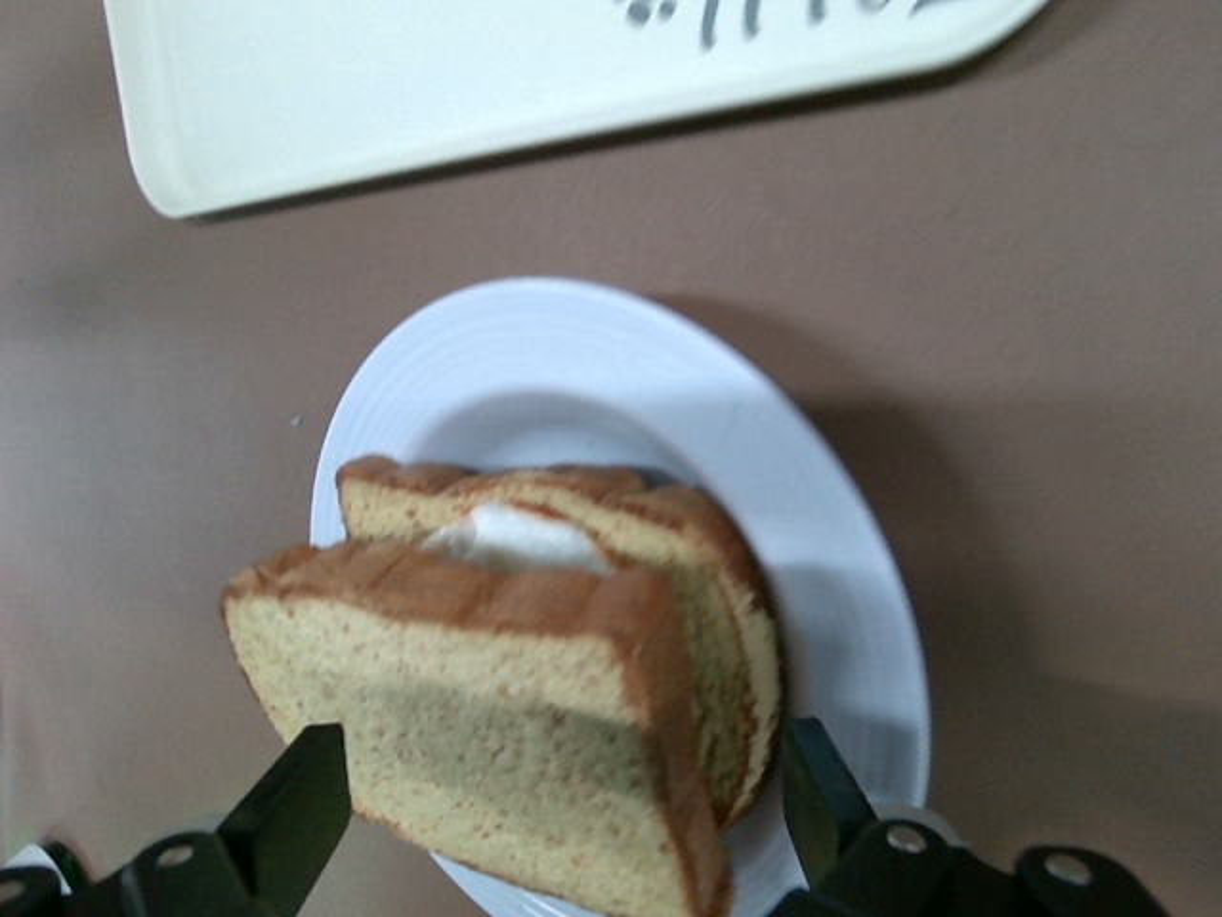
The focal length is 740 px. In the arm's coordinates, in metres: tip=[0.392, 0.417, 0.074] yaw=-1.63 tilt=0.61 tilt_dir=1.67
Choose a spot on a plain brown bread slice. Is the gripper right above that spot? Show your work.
Plain brown bread slice: pixel (510, 707)
Spot straight below the gripper: (566, 730)
Error right in the picture ≈ -0.013 m
Error up in the picture ≈ 0.003 m
Picture right, in the arm's axes = (cos(yaw), sin(yaw)) = (cos(-1.63), sin(-1.63)) = (-0.059, -0.998)
Picture up, in the arm's axes = (-sin(yaw), cos(yaw)) = (0.998, -0.059)
Move = error right × picture right + error up × picture up = -0.013 × (-0.059, -0.998) + 0.003 × (0.998, -0.059) = (0.004, 0.013) m
Goal = tip + move = (0.392, 0.417) + (0.004, 0.013) = (0.396, 0.430) m
Distance to move = √(0.004² + 0.013²) = 0.014 m
Lined up (within 0.02 m)? 0.014 < 0.02, so yes
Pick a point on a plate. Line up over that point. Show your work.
Plate: pixel (527, 371)
Spot straight below the gripper: (566, 730)
Error right in the picture ≈ -0.045 m
Error up in the picture ≈ 0.074 m
Picture right, in the arm's axes = (cos(yaw), sin(yaw)) = (cos(-1.63), sin(-1.63)) = (-0.059, -0.998)
Picture up, in the arm's axes = (-sin(yaw), cos(yaw)) = (0.998, -0.059)
Move = error right × picture right + error up × picture up = -0.045 × (-0.059, -0.998) + 0.074 × (0.998, -0.059) = (0.077, 0.041) m
Goal = tip + move = (0.392, 0.417) + (0.077, 0.041) = (0.469, 0.458) m
Distance to move = √(0.077² + 0.041²) = 0.087 m
Lined up already (within 0.02 m)? 0.087 ≥ 0.02, so no
